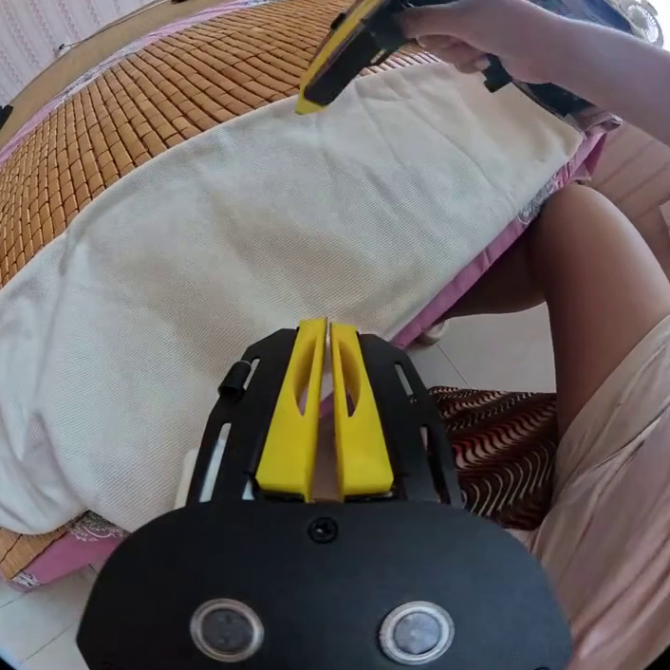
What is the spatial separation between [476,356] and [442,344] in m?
0.153

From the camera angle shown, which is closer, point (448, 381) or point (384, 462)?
point (384, 462)

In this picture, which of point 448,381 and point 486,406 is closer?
point 486,406

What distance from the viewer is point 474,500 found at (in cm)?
24.8

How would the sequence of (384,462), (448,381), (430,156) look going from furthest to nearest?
(448,381), (430,156), (384,462)

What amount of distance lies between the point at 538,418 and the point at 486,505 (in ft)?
0.594

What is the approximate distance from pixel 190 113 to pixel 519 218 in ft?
1.811

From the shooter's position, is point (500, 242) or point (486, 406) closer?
point (500, 242)

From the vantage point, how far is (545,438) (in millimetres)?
282

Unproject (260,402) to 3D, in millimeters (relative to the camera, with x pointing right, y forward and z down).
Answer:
(-23, 81, 21)

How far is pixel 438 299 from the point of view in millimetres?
292

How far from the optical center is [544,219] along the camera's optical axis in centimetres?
33.6

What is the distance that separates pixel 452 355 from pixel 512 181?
66.4 cm

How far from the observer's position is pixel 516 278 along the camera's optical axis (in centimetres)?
44.2

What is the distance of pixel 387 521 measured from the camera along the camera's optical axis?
0.163ft

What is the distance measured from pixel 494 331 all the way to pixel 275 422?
1072 millimetres

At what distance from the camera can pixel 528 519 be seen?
0.235 meters

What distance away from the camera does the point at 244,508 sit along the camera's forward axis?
51 mm

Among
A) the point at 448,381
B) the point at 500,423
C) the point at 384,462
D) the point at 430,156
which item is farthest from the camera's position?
the point at 448,381

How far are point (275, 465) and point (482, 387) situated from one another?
38.99 inches

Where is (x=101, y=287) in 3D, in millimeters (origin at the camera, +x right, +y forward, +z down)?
(-221, 191, -42)

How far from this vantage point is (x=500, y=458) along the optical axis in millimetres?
289

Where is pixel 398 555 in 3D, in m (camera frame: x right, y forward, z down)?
(0.013, 0.043, 0.045)
